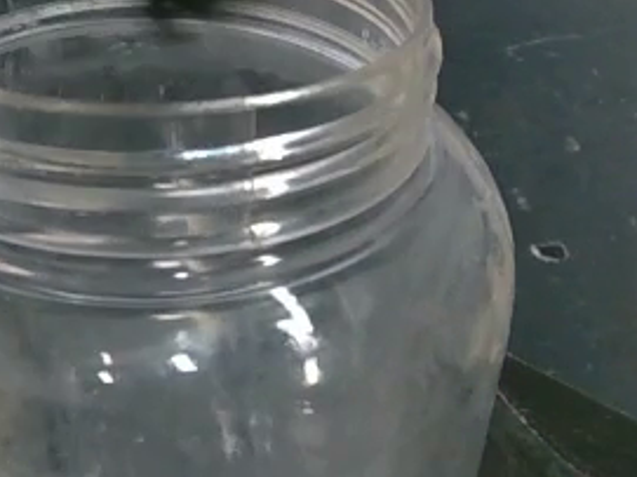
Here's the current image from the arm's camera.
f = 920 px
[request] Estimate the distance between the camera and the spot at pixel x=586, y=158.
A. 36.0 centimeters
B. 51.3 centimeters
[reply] B
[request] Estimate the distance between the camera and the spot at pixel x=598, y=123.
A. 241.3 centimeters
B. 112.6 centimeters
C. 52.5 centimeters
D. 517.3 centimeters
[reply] C
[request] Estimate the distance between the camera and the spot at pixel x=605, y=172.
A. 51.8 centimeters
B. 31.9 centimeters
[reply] A
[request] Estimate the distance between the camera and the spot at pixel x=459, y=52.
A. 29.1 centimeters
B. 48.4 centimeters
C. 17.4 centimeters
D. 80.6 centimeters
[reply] B
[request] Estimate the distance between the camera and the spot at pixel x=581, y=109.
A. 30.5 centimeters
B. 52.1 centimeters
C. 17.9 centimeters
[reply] B
